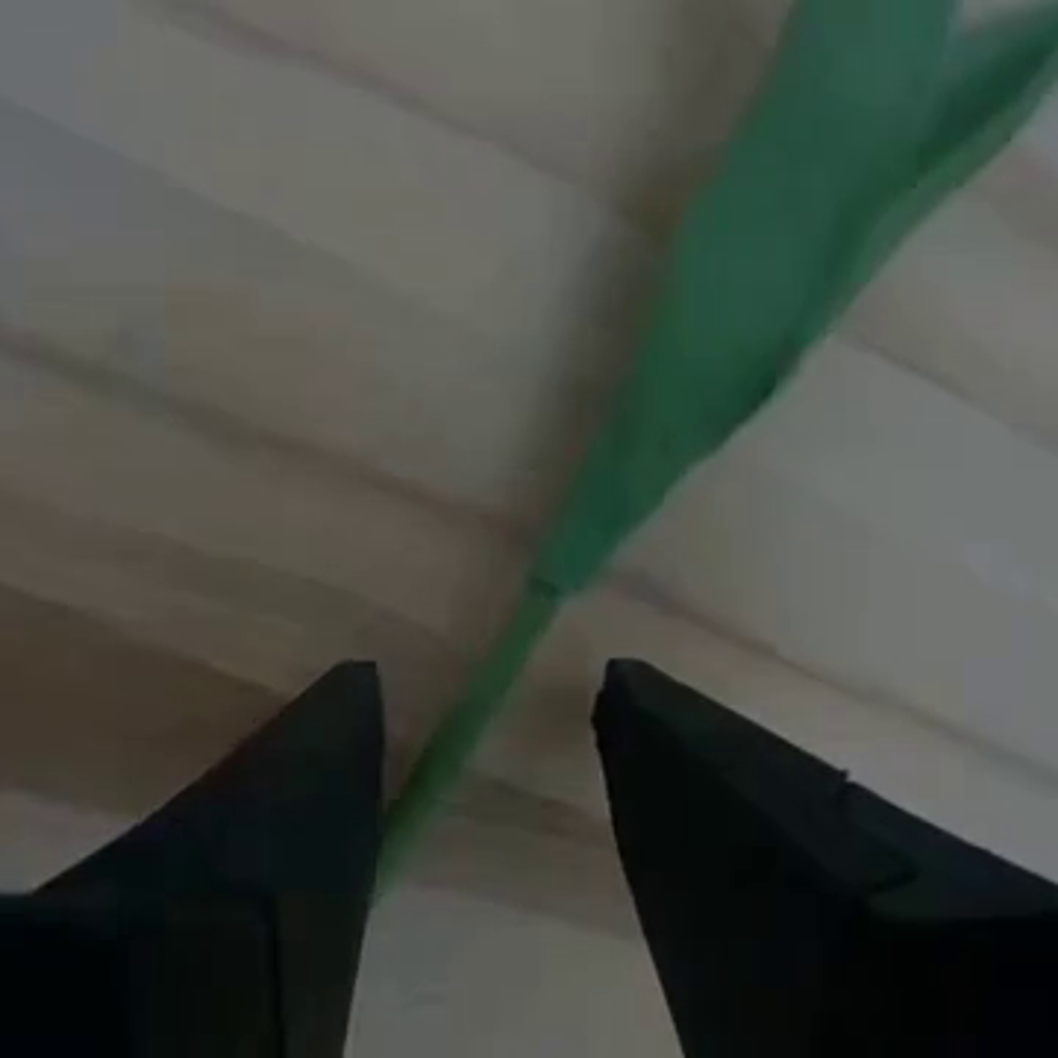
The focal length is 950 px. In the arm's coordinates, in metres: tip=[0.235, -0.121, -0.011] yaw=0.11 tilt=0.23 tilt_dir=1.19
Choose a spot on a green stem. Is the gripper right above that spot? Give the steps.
Green stem: at (592, 530)
Going straight down, the gripper lands at: (500, 693)
Gap right in the picture ≈ 0.010 m
Gap up in the picture ≈ 0.019 m
Picture right, in the arm's axes = (cos(yaw), sin(yaw)) = (cos(0.11), sin(0.11)) = (0.994, 0.110)
Picture up, in the arm's axes = (-sin(yaw), cos(yaw)) = (-0.110, 0.994)
Move = gap right · picture right + gap up · picture up = 0.010 · (0.994, 0.110) + 0.019 · (-0.110, 0.994) = (0.008, 0.020) m
New position = tip + move = (0.235, -0.121) + (0.008, 0.020) = (0.243, -0.101) m
Length of the move = √(0.008² + 0.020²) = 0.022 m
Lined up (within 0.02 m)? 0.022 ≥ 0.02, so no
